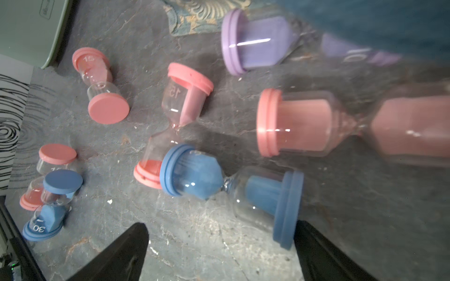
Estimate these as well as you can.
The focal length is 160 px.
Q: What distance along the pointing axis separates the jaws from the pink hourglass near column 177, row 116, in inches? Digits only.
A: 2.8
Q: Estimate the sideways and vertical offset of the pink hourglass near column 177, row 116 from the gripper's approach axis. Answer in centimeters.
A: left by 3.9, up by 4.3
